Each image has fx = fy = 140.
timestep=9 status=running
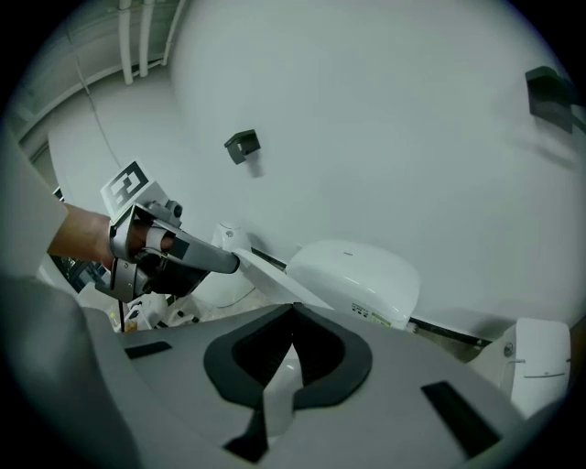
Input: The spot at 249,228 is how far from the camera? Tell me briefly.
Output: Estimated at 1290 millimetres.
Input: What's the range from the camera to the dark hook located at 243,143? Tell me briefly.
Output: It's 571 millimetres away.
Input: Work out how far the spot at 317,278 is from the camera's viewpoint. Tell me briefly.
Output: Its depth is about 355 millimetres.
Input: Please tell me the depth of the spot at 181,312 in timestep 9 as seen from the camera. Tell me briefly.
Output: It's about 1115 millimetres away.
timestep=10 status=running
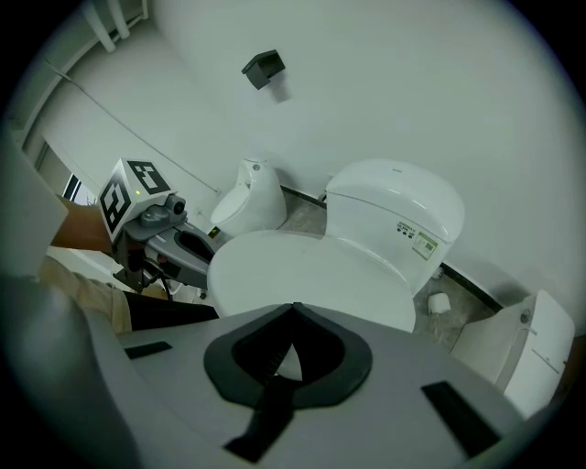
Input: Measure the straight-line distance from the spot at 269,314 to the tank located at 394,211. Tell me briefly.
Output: roughly 331 millimetres
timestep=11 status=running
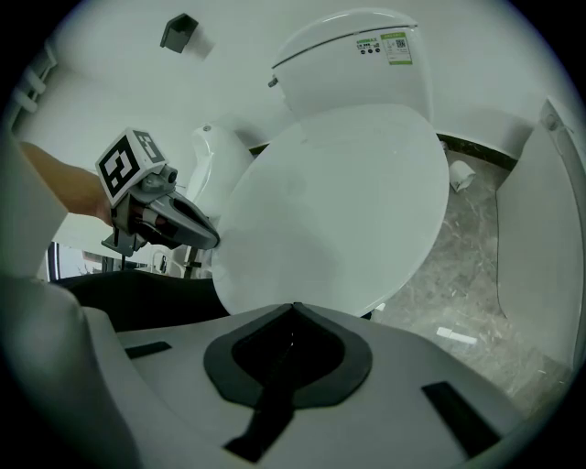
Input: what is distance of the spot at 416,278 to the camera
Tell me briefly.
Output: It's about 444 millimetres away.
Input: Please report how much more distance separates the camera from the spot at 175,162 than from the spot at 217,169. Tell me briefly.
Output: About 294 millimetres further away.
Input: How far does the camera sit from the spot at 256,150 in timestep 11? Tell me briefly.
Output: 1224 millimetres.
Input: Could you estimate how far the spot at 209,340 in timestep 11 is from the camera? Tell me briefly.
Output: Depth: 51 millimetres.
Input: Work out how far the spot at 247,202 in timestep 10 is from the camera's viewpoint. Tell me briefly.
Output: 940 millimetres, roughly.
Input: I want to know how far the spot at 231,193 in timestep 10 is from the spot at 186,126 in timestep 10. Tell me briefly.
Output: roughly 895 millimetres
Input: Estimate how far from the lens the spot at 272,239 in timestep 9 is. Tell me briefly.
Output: Depth: 1113 millimetres.
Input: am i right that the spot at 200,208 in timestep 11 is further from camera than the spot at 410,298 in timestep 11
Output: Yes
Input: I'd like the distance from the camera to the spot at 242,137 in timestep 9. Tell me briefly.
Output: The camera is 535 millimetres from the spot at 242,137 in timestep 9.
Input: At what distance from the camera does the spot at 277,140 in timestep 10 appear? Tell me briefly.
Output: The spot at 277,140 in timestep 10 sits about 882 millimetres away.
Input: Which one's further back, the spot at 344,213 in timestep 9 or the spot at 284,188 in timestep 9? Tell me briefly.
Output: The spot at 284,188 in timestep 9 lies farther out.
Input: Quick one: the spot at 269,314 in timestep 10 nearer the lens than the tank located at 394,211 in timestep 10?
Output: Yes
